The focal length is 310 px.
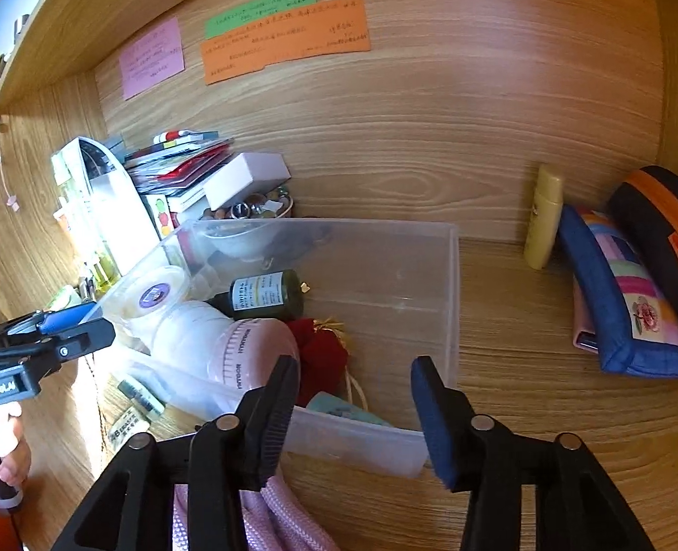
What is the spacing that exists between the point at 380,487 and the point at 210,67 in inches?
17.31

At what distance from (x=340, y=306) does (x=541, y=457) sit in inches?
8.30

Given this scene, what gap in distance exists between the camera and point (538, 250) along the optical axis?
0.826 feet

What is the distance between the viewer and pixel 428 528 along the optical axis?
4.46 inches

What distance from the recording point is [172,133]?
33.6 centimetres

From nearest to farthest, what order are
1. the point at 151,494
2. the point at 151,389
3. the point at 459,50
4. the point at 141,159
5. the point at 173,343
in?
the point at 151,494
the point at 173,343
the point at 151,389
the point at 459,50
the point at 141,159

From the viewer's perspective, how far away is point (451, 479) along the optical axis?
0.06 m

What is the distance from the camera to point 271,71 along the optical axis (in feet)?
0.91

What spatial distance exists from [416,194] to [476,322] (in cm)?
15.7

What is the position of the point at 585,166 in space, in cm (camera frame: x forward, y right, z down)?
(22.0, 24.7, -11.5)

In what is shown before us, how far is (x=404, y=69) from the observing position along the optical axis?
0.24m

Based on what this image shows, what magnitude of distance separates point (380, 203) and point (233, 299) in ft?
0.64

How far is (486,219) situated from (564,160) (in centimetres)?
11.2

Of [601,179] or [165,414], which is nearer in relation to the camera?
[165,414]

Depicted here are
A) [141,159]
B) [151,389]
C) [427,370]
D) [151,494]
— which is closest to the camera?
[151,494]

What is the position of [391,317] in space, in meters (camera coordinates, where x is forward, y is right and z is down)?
(0.243, 0.042, 0.034)

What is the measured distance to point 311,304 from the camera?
26.8 centimetres

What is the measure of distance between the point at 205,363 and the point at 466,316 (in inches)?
7.69

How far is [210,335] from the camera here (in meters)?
0.16

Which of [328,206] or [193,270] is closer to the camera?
[193,270]

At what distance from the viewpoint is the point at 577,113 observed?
0.640ft

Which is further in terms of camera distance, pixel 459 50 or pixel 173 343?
pixel 459 50

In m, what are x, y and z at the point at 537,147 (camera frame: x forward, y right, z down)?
(0.236, 0.192, -0.129)
